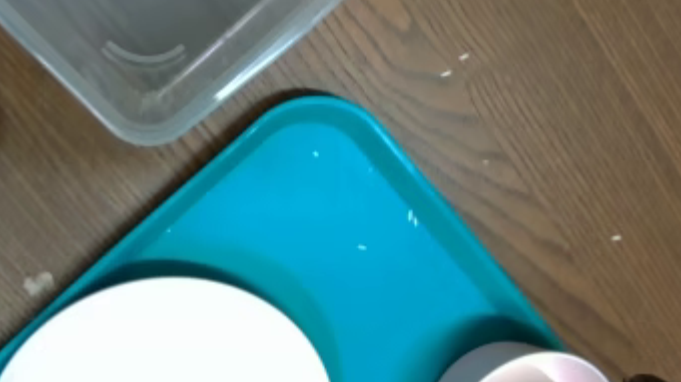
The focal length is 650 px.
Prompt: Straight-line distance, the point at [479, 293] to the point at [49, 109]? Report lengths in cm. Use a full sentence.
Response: The distance separating the point at [479, 293] and the point at [49, 109] is roughly 27.0 cm.

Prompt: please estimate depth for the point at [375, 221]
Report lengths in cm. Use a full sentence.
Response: Seen from the camera, the point at [375, 221] lies at a depth of 38.0 cm.

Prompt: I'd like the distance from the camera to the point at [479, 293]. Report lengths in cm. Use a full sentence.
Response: From the lens, the point at [479, 293] is about 40.8 cm away.

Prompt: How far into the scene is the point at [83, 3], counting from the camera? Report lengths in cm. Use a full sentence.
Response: Along the camera's viewing axis, the point at [83, 3] is 31.6 cm out.

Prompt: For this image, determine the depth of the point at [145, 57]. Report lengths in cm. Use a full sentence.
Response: Along the camera's viewing axis, the point at [145, 57] is 32.8 cm out.

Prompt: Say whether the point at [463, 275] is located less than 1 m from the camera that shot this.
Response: Yes

